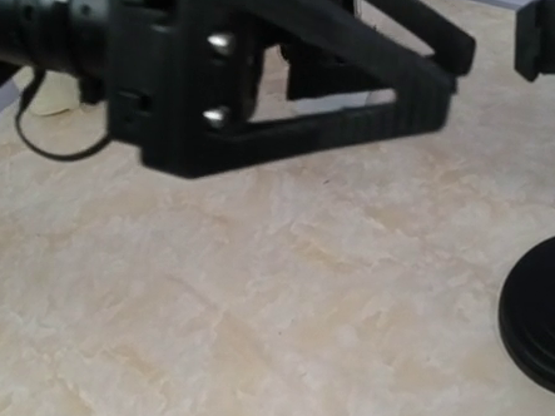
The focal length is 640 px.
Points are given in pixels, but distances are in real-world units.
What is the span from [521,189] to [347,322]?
0.515 ft

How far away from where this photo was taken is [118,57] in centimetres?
18.0

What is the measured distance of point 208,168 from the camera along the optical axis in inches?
7.18

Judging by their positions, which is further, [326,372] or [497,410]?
[326,372]

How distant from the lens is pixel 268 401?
38.3 centimetres

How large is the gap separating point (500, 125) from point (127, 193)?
1.060ft

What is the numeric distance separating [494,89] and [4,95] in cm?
60.8

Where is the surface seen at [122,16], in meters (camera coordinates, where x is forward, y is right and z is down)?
(0.175, -0.044, -0.054)

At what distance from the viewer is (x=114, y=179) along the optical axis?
58.2 cm

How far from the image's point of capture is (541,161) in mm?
446

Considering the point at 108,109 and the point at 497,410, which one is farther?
the point at 497,410

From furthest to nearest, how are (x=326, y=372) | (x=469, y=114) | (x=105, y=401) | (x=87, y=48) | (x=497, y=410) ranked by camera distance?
(x=469, y=114), (x=105, y=401), (x=326, y=372), (x=497, y=410), (x=87, y=48)

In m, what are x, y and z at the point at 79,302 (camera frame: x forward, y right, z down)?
(0.489, -0.156, 0.074)

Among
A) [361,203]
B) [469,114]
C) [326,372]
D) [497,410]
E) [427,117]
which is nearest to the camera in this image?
[427,117]

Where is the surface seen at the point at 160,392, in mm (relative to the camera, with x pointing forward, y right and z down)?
(410, -77, 122)

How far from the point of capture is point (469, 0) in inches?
24.08

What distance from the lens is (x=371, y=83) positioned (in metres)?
0.25

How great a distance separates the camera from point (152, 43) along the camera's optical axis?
0.571ft

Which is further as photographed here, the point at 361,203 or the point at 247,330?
the point at 361,203

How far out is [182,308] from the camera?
0.45 meters

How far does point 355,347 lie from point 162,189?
24.2 centimetres

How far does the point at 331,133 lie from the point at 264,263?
0.29 m

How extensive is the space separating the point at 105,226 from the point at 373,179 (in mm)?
232
